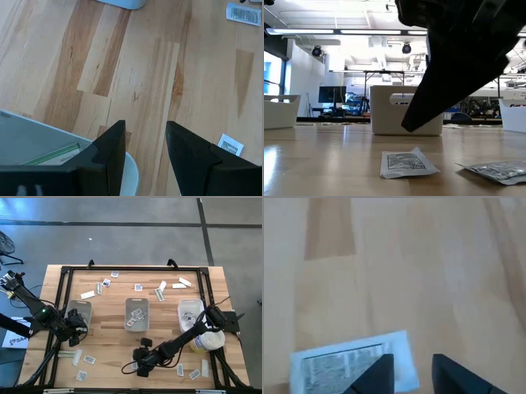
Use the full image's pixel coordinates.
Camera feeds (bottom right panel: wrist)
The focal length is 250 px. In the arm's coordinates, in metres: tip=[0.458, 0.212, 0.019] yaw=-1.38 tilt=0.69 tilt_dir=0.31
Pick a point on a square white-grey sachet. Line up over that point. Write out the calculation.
Square white-grey sachet: at (336, 371)
Going straight down, the gripper lands at: (417, 370)
Offset right in the picture ≈ -0.042 m
Offset up in the picture ≈ 0.000 m
Picture right, in the arm's axes = (cos(yaw), sin(yaw)) = (cos(-1.38), sin(-1.38)) = (0.190, -0.982)
Picture up, in the arm's axes = (-sin(yaw), cos(yaw)) = (0.982, 0.190)
Move = offset right × picture right + offset up × picture up = -0.042 × (0.190, -0.982) + 0.000 × (0.982, 0.190) = (-0.008, 0.041) m
New position = tip + move = (0.458, 0.212) + (-0.008, 0.041) = (0.450, 0.253) m
Length of the move = √((-0.008)² + 0.041²) = 0.042 m
Lined up to begin with (within 0.02 m)? 0.042 ≥ 0.02, so no
